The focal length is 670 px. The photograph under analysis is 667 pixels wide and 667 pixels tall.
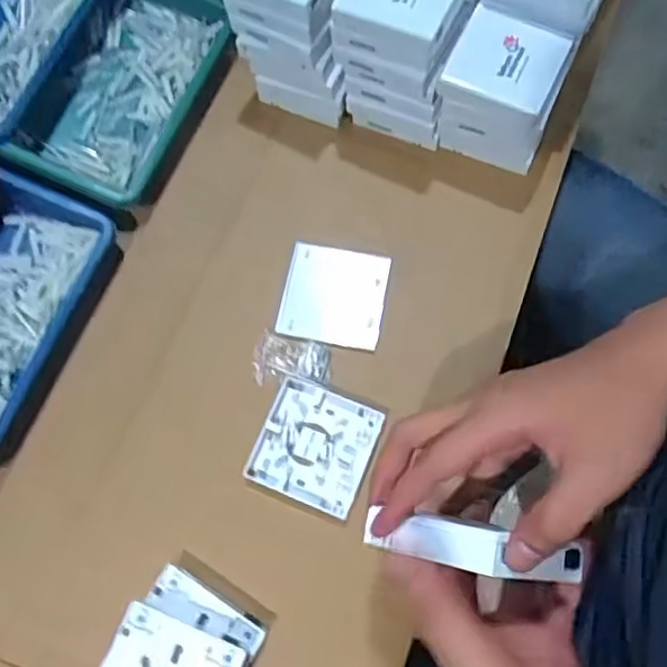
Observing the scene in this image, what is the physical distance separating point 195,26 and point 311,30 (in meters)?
0.178

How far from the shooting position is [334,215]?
62.3 cm

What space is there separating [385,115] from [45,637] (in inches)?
19.92

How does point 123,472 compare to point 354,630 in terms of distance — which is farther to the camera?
point 123,472

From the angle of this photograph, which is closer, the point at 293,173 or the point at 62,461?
the point at 62,461

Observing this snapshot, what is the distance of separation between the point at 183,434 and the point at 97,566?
4.56 inches

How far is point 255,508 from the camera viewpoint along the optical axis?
52.8 cm

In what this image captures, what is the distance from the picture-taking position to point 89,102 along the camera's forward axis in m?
0.617

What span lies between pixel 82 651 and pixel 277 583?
150 mm

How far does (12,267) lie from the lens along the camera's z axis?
0.577m

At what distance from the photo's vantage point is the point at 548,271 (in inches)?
24.30

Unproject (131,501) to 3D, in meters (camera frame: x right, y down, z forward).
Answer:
(-0.159, 0.131, 0.537)

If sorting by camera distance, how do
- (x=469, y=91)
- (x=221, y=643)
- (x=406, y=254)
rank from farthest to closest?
(x=406, y=254) → (x=469, y=91) → (x=221, y=643)

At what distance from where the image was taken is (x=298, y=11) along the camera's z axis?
51.1 centimetres

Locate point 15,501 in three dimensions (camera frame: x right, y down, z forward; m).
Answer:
(-0.250, 0.131, 0.538)

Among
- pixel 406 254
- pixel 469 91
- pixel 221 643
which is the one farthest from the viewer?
pixel 406 254

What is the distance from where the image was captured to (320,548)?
0.514 metres

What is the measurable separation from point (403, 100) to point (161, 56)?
24.2cm

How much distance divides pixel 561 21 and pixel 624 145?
1.150m

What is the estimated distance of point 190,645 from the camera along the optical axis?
1.530ft

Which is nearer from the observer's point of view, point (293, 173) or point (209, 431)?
point (209, 431)

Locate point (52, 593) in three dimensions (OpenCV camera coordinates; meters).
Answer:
(-0.212, 0.195, 0.519)

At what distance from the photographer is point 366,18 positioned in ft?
1.637
